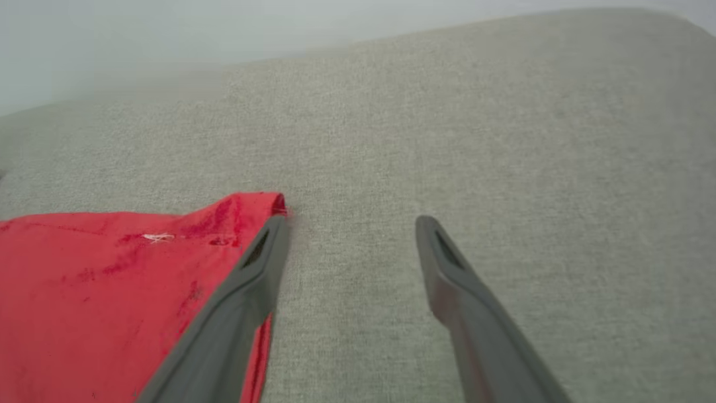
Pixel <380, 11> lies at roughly 45 centimeters from the camera.
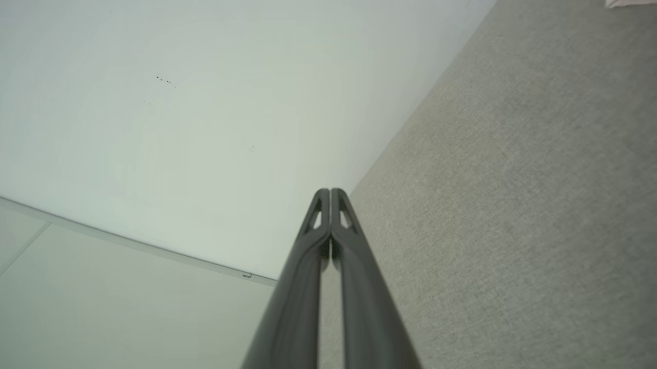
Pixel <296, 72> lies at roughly 58 centimeters from the camera.
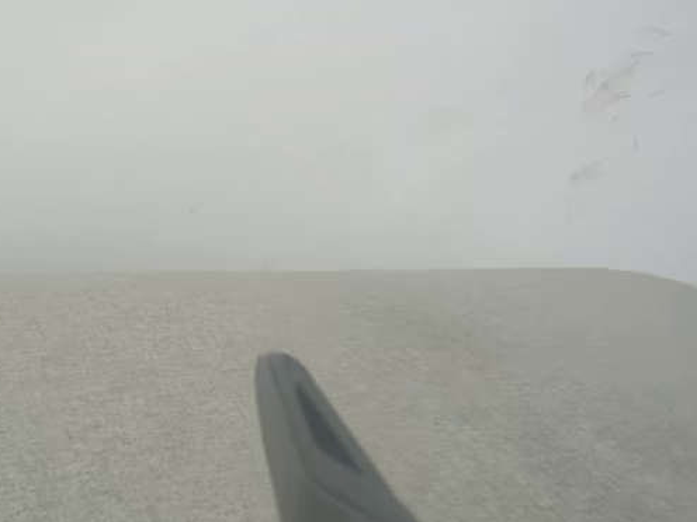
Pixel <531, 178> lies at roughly 80 centimeters from the camera.
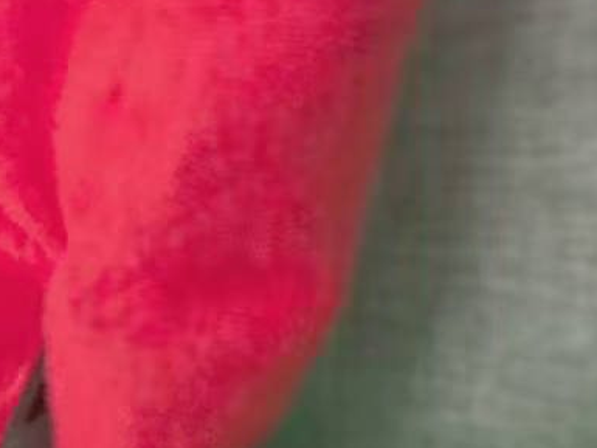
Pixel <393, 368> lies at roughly 9 centimeters from the camera.
